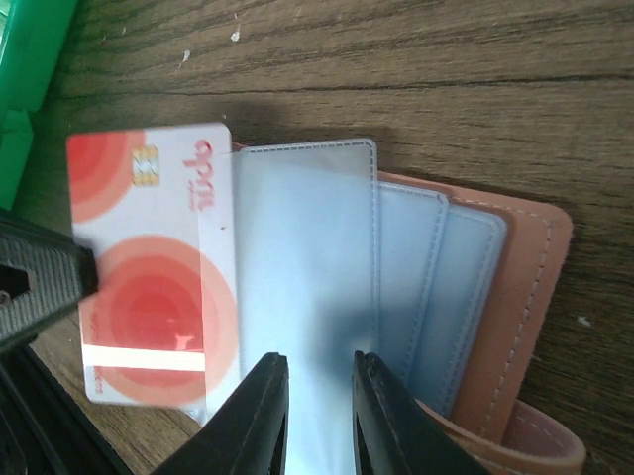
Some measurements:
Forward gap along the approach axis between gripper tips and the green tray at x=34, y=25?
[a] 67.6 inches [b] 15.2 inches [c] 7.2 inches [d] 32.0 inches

[c]

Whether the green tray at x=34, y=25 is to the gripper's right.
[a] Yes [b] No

[b]

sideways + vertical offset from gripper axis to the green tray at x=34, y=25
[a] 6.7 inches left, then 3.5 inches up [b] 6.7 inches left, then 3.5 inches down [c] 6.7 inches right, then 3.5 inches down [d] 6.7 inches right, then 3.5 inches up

[a]

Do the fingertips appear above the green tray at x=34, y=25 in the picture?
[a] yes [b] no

[b]

